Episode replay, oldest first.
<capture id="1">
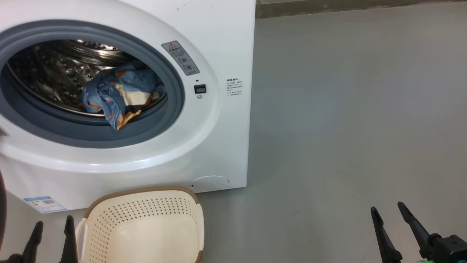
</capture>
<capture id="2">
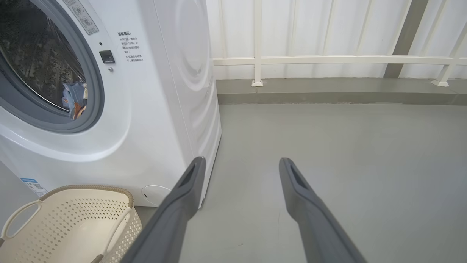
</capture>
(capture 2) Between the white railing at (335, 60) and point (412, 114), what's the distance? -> 47.4 cm
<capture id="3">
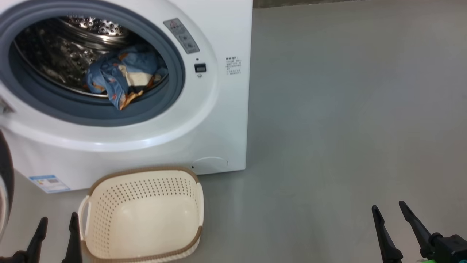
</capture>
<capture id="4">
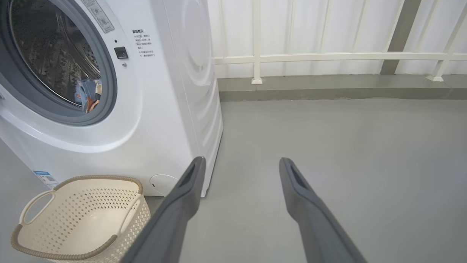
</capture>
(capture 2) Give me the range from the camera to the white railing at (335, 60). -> 103.5 cm
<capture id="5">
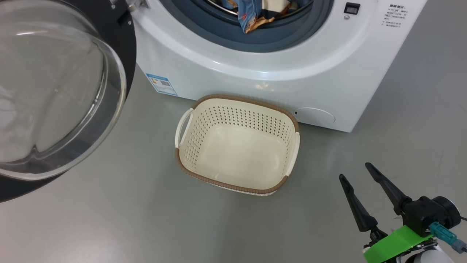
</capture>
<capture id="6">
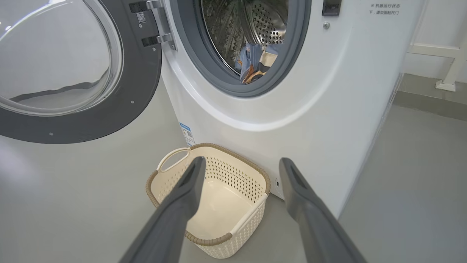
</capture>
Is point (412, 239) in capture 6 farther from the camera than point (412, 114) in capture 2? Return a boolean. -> False
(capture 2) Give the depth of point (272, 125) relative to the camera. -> 90.0 cm
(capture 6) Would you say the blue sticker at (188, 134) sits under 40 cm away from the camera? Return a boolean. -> False
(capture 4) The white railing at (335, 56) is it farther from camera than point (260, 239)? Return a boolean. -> True
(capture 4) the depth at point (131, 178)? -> 50.7 cm
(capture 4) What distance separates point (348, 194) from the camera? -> 55.0 cm
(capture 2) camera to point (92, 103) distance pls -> 37.7 cm
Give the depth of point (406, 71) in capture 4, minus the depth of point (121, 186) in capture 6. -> 52.1 cm
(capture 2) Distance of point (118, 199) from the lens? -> 48.7 cm
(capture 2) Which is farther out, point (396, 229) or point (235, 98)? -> Point (235, 98)
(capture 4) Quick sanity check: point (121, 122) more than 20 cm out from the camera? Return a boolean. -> True
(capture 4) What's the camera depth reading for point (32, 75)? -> 46.5 cm
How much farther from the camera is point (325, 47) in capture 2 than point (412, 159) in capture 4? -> 38.4 cm
